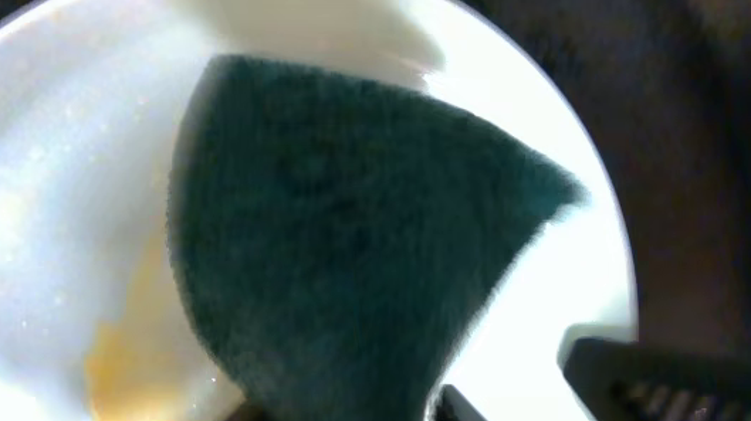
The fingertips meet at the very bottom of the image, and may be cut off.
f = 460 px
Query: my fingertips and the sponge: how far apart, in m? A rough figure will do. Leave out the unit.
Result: 0.02
